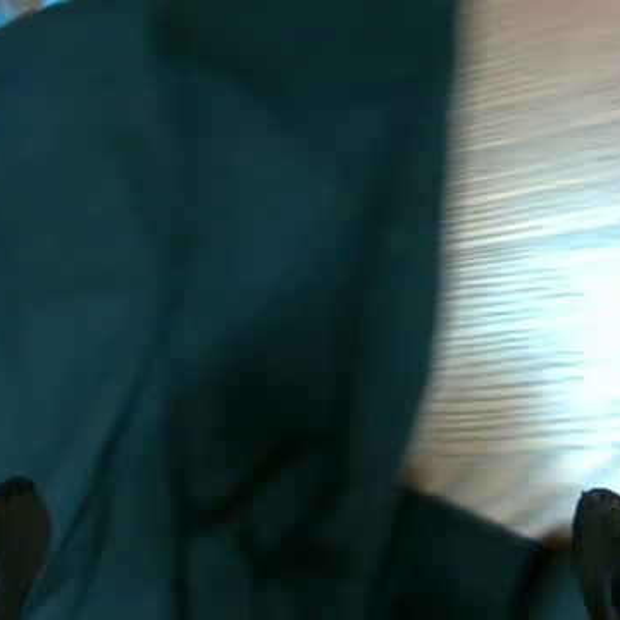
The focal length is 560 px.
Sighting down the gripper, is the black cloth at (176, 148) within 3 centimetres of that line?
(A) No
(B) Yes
(A) No
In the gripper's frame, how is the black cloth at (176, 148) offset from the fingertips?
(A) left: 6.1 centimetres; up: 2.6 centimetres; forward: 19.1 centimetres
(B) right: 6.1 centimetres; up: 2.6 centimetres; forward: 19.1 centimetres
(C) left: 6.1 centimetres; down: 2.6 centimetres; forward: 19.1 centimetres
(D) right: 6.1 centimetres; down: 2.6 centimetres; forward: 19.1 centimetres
(A) left: 6.1 centimetres; up: 2.6 centimetres; forward: 19.1 centimetres
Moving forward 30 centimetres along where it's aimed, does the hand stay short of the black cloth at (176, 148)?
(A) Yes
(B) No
(B) No
